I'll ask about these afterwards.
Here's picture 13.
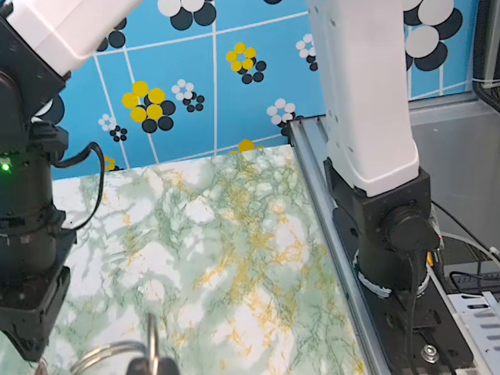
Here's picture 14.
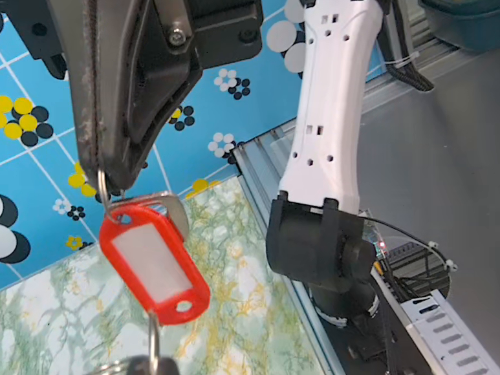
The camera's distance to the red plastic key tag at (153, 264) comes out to twelve centimetres.
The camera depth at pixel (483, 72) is sixty-nine centimetres.
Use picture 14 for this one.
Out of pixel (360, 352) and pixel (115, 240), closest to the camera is pixel (115, 240).
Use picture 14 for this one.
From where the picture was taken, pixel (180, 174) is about seventy-five centimetres away.
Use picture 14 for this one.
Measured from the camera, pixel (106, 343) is fifty-eight centimetres away.
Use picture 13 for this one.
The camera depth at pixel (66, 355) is forty-seven centimetres.
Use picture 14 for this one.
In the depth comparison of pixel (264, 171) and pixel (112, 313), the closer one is pixel (112, 313).
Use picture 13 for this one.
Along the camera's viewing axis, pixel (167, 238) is fifty-nine centimetres out.
